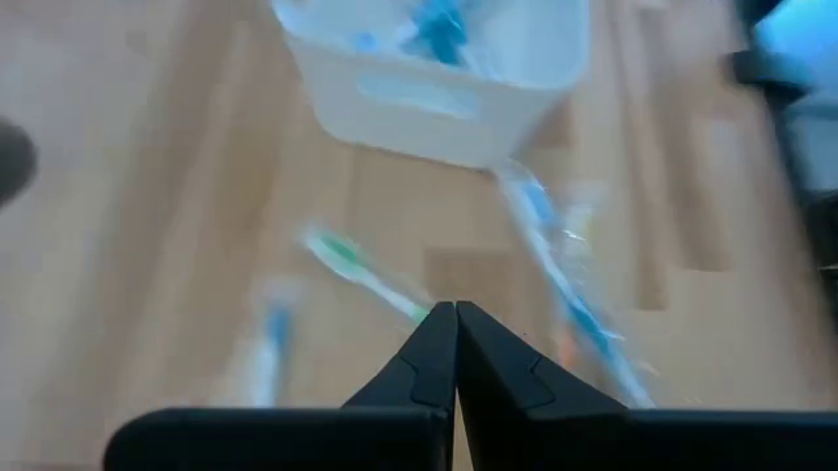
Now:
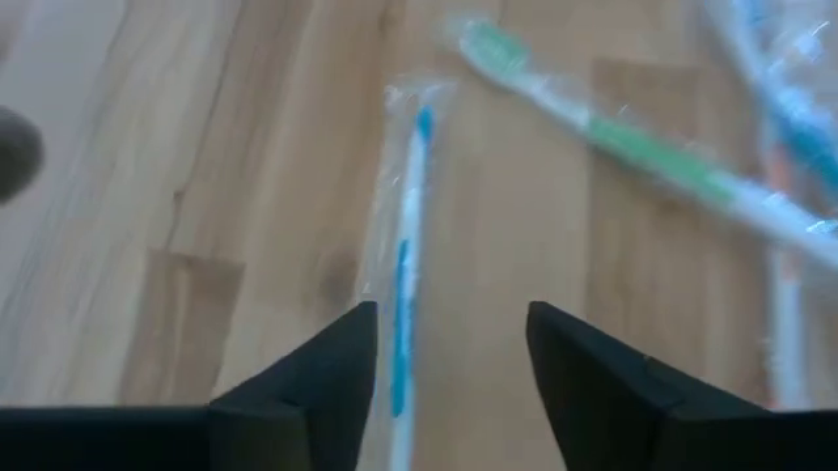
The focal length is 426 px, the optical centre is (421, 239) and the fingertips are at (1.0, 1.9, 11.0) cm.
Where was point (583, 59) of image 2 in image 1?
[418, 250]
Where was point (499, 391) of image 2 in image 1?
out of view
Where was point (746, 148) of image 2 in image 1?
[544, 327]
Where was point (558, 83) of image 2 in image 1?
[390, 282]
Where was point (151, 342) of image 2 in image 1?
out of view
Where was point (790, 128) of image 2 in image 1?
[576, 310]
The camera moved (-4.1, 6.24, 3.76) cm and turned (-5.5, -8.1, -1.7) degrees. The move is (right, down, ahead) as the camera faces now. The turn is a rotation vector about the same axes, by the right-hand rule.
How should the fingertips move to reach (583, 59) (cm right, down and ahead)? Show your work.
In image 1: (418, 250)
Lens distortion: small
Without the rotation = (418, 250) rotated by (5.5, 8.1, 1.7) degrees = (479, 210)
Parallax in y = 210 - 59 = 151 px
Pixels from centre = 210 - 239 = -29 px
Depth = (focal length * move down - pixels from centre * move ahead) / parallax = (426 * 6.24 - (-29) * 3.76) / 151 = (2658.24 - (-109.04)) / 151 = 2767.28 / 151 = 18.3 cm
Right of the camera = (x - centre x) * depth / focal length = (583 - 421) * 18.3 / 426 = 7.0 cm
Down from the camera = (y - centre y) * depth / focal length = (59 - 239) * 18.3 / 426 = -7.7 cm
From the fingertips = (right, down, depth) - fingertips = (7.0, -7.7, 18.3) - (1.0, 1.9, 11.0) = (6.0, -9.6, 7.3) cm
Between the fingers? no
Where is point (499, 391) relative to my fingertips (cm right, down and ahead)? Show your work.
In image 1: out of view, so can't triangulate
Estimated depth: about 15.2 cm
Right of the camera = (x - centre x) * depth / focal length = (499 - 421) * 15.2 / 426 = 2.8 cm
Down from the camera = (y - centre y) * depth / focal length = (391 - 239) * 15.2 / 426 = 5.4 cm
From the fingertips = (right, down, depth) - fingertips = (2.8, 5.4, 15.2) - (1.0, 1.9, 11.0) = (1.8, 3.5, 4.2) cm
Between the fingers? no
